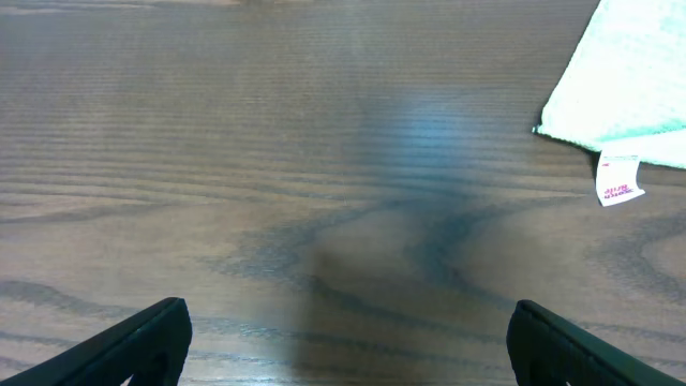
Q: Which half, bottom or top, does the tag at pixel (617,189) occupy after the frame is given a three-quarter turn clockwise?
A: top
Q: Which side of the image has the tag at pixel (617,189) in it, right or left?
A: right
